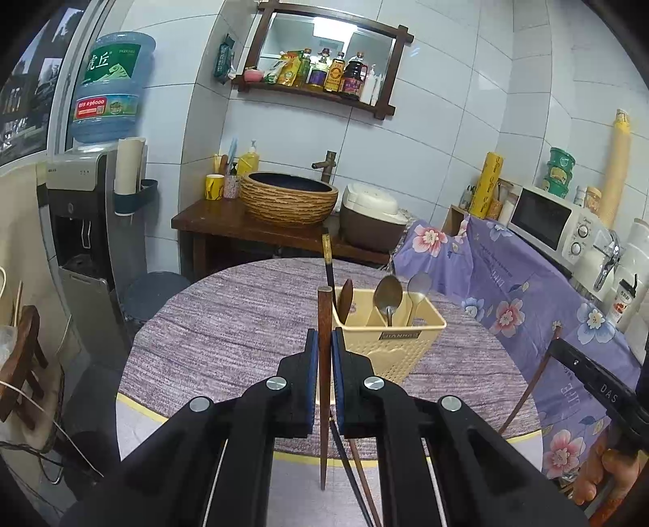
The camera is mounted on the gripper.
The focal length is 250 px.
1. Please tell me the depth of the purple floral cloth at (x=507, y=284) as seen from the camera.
about 789 millimeters
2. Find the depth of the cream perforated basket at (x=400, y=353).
about 275 millimeters
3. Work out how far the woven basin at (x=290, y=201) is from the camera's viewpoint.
about 780 millimeters
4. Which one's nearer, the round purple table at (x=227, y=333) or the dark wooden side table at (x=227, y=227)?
the round purple table
